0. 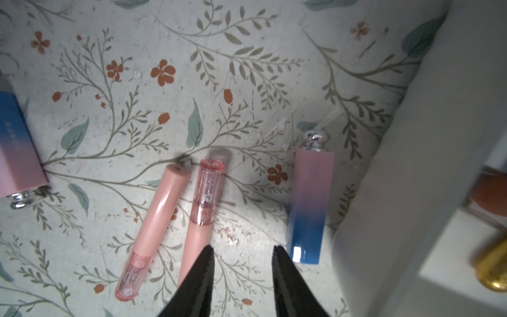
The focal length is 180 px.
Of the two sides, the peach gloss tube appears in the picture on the left.
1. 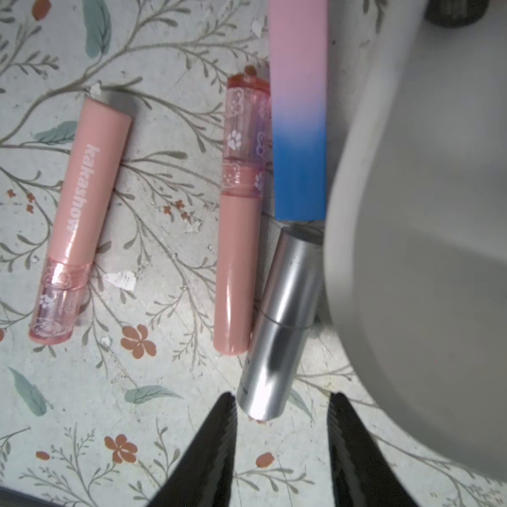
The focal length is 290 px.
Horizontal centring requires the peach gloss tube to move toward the right.
